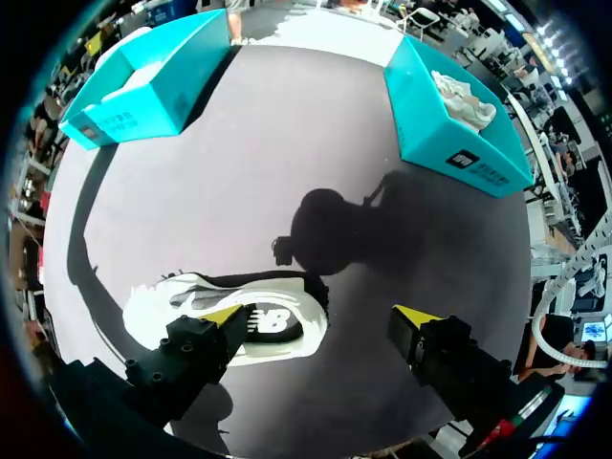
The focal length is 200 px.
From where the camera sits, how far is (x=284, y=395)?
240 mm

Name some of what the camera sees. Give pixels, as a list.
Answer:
- shoe [297, 311]

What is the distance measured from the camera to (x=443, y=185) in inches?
13.89

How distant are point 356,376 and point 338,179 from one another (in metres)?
0.321

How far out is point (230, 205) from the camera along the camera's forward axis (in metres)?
0.269

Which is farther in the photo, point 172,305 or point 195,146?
point 195,146

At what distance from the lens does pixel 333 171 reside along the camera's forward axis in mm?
307

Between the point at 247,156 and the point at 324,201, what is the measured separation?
141 millimetres

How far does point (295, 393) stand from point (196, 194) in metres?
0.344

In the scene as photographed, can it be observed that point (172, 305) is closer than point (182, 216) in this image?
Yes

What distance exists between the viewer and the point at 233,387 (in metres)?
0.227

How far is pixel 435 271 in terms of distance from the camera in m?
0.319

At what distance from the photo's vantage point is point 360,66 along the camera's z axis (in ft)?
1.220

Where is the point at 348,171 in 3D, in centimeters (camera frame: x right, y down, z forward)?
(4.7, -10.2, 31.2)

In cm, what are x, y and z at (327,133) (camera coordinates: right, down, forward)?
(1.4, -17.5, 31.7)

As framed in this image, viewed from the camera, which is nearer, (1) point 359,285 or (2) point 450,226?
(1) point 359,285

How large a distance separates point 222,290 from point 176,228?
12.9 cm

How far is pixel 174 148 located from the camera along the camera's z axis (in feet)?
0.853
